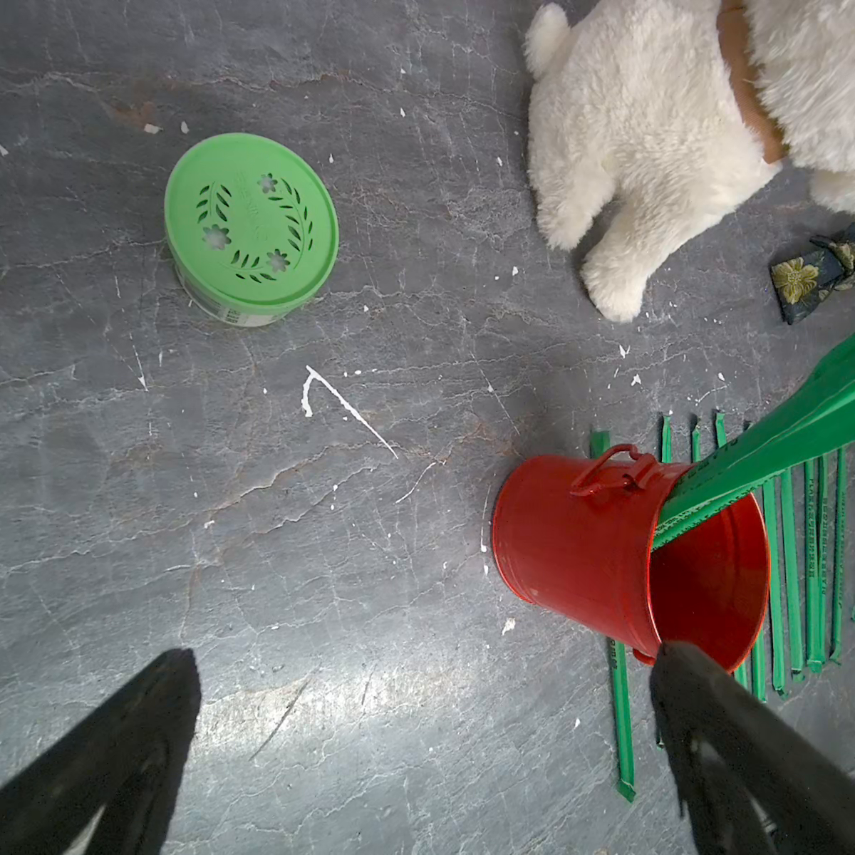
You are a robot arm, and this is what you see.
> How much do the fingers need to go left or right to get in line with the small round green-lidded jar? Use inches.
2.8 in to the left.
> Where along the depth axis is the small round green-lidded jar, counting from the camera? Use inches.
7.6 in.
